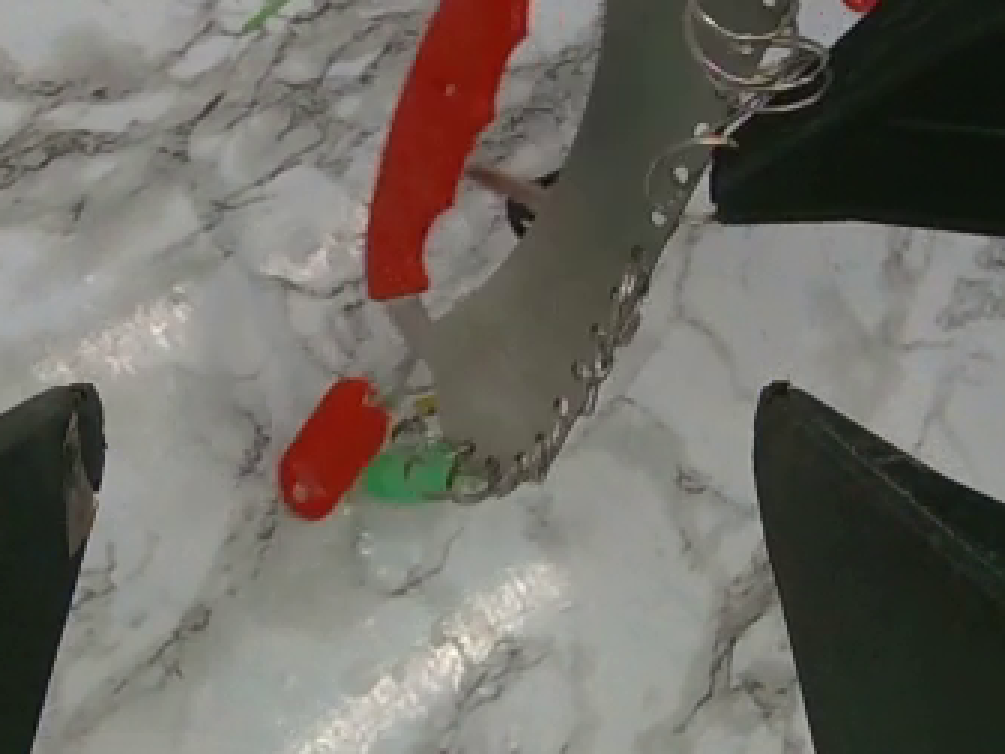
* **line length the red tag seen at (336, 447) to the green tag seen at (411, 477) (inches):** 0.9
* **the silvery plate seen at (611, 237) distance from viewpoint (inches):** 9.7
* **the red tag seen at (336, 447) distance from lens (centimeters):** 32.8
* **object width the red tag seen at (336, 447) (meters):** 0.020
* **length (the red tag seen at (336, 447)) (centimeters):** 4.0
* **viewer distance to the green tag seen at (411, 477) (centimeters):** 31.9
